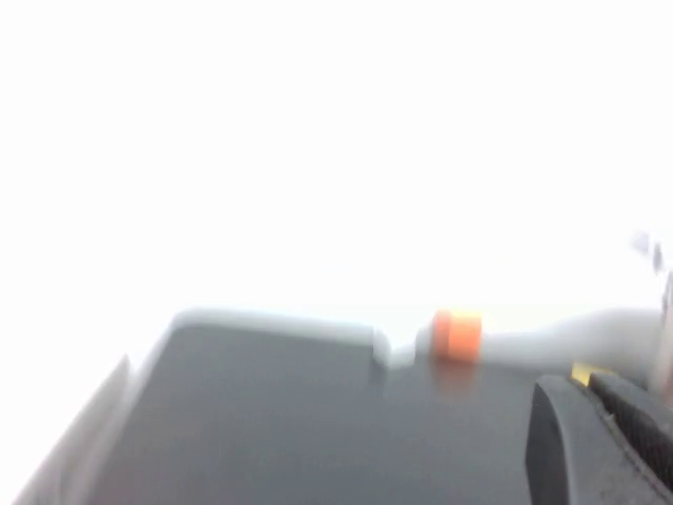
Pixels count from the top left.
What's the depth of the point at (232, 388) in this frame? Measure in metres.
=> Around 0.519 m.
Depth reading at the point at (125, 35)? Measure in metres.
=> 0.569 m from the camera.
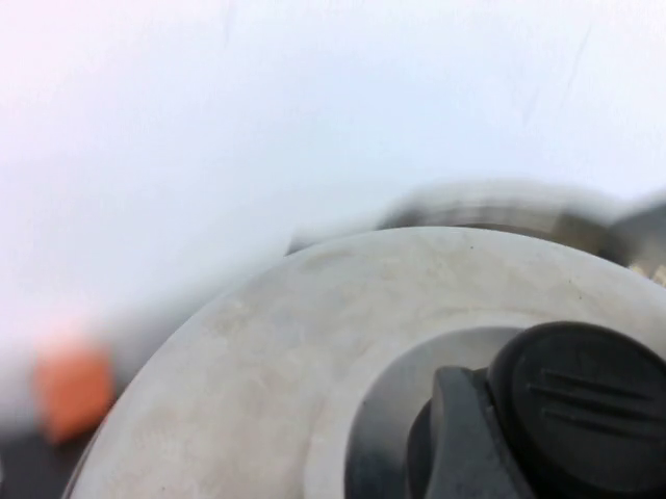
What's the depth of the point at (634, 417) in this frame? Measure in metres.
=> Around 0.098 m.
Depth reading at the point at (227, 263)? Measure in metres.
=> 0.449 m from the camera.
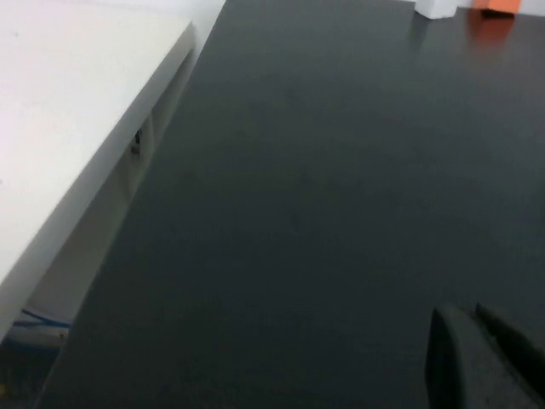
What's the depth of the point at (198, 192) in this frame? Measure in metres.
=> Around 0.308 m.
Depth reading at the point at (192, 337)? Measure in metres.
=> 0.232 m from the camera.
